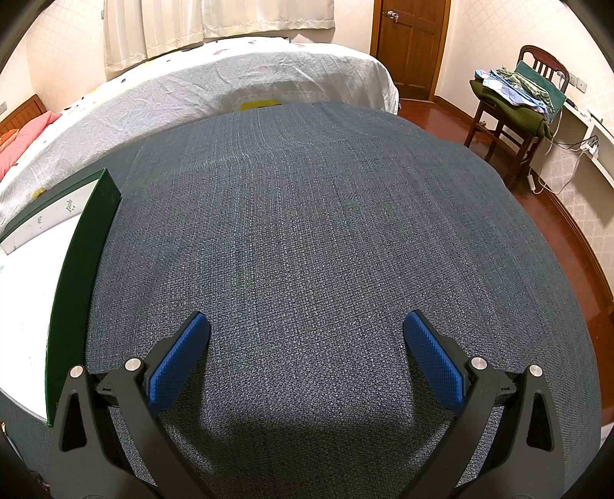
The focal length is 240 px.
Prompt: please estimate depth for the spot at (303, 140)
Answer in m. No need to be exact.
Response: 0.23 metres.

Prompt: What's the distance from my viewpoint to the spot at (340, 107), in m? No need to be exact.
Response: 0.30 metres.

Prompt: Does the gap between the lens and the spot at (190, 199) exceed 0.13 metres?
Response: Yes.

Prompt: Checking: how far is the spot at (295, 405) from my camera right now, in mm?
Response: 90 millimetres.

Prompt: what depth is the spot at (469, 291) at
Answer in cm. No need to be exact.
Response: 12 centimetres.

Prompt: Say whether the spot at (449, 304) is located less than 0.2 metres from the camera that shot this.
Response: Yes.

